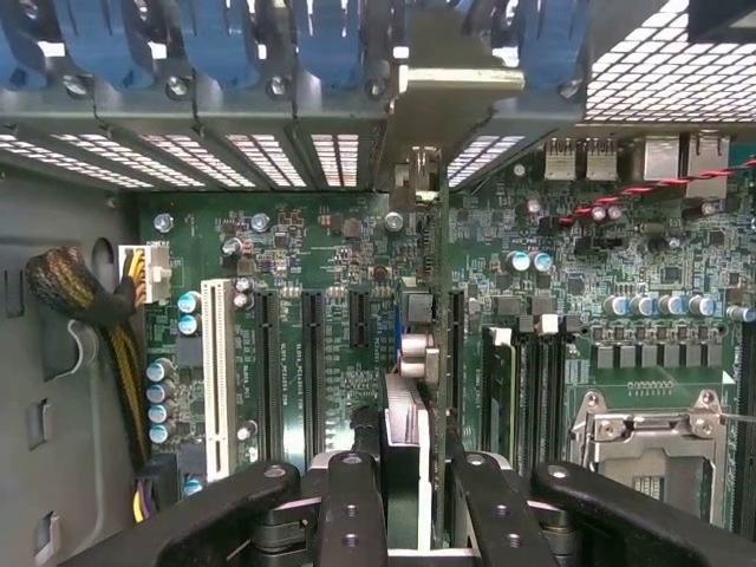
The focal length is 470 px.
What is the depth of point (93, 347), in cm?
16.2
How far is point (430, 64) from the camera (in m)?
0.08
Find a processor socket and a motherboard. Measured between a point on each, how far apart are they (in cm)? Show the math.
Processor socket: at (667, 455), depth ≈ 21.1 cm
Motherboard: at (594, 339), depth ≈ 21.2 cm
Offset across the image ≈ 6.3 cm
Depth offset = 21.2 - 21.1 = 0.1 cm
Total distance = sqrt(offset across the image^2 + depth offset^2) = sqrt(6.3^2 + 0.1^2) = 6.3 cm
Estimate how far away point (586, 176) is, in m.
0.19
